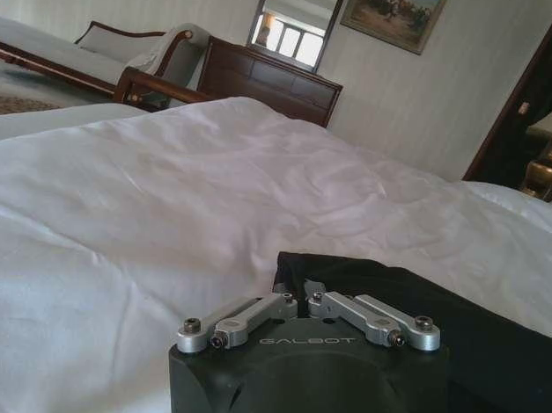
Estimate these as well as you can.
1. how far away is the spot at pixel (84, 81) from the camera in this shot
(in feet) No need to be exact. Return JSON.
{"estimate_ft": 9}
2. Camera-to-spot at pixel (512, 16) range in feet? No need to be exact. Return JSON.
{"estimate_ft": 10}
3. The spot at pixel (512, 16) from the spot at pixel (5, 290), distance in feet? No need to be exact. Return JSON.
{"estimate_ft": 13}
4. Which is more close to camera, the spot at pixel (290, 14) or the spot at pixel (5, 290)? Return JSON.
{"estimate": "spot at pixel (5, 290)"}
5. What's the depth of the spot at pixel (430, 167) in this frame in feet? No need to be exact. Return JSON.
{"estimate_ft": 12}
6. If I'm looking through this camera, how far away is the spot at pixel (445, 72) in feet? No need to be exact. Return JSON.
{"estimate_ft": 11}
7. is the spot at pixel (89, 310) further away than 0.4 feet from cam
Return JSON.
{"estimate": true}
